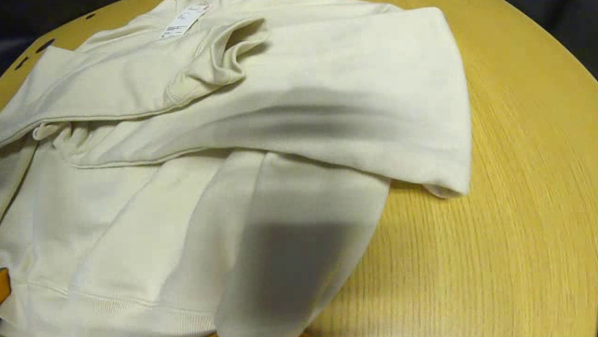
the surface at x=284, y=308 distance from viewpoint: 12.7 centimetres.
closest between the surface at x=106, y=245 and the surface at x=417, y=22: The surface at x=106, y=245.
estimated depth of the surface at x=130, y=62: 22.1 centimetres.
